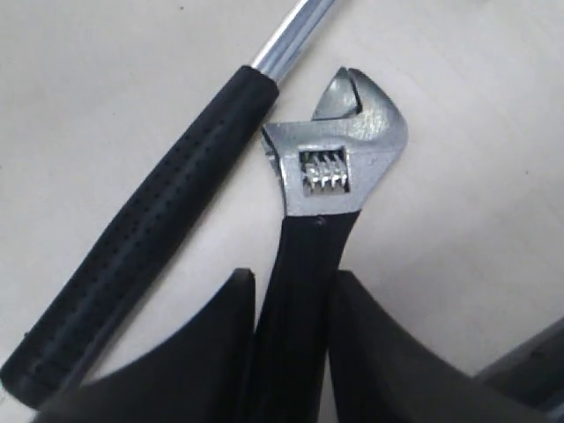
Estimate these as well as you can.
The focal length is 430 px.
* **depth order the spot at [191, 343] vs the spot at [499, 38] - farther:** The spot at [499, 38].
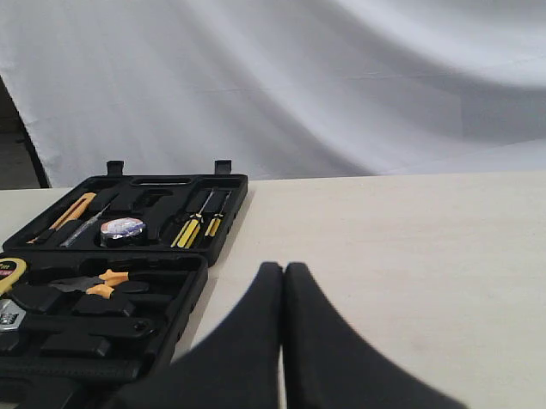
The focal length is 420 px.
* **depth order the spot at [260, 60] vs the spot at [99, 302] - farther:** The spot at [260, 60].
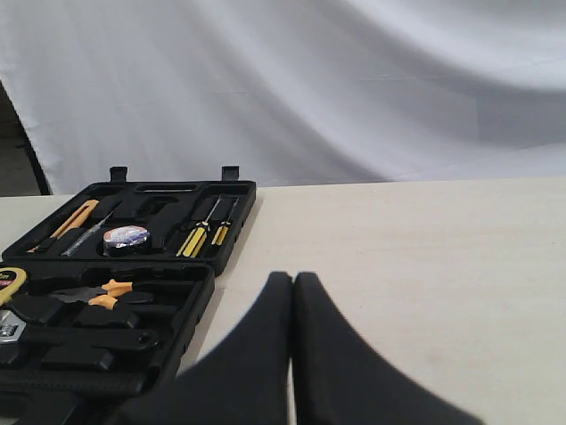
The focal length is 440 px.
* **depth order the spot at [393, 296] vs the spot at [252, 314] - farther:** The spot at [393, 296].
